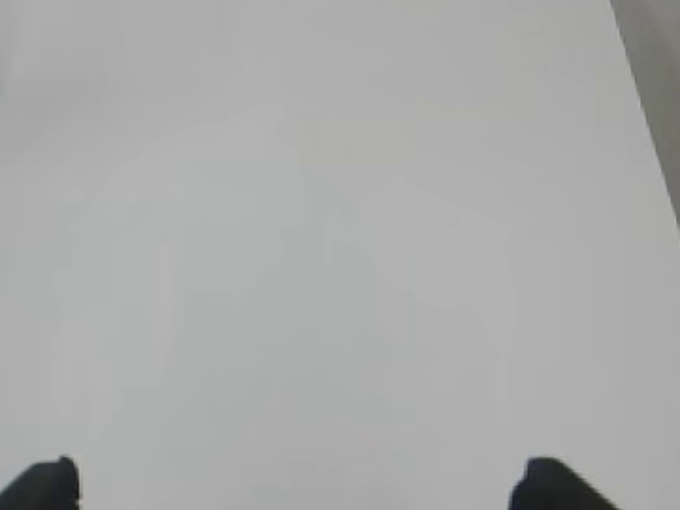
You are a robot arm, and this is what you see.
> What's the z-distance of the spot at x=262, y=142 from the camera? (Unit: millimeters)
Estimated at 486 mm.
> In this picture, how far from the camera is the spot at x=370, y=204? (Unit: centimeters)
The spot at x=370, y=204 sits about 46.4 cm away.
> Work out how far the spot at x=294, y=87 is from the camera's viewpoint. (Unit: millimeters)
Roughly 516 mm.
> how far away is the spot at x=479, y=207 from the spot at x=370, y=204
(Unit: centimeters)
Estimated: 5.5 cm.
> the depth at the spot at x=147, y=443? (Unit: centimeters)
It's 36.5 cm away.
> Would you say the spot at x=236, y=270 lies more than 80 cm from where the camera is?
no
